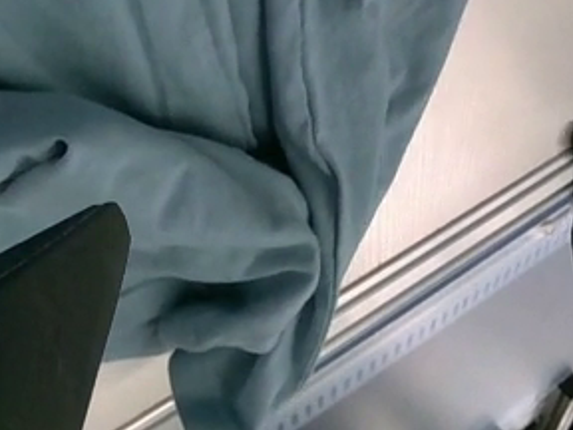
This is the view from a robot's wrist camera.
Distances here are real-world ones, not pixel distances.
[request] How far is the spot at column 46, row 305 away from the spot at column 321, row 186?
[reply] 20.3 cm
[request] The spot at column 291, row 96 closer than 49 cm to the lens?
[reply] Yep
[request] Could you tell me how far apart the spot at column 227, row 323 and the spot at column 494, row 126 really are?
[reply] 19.2 cm
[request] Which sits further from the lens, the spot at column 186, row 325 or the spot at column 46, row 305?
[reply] The spot at column 186, row 325
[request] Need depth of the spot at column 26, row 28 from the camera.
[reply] 23.0 cm
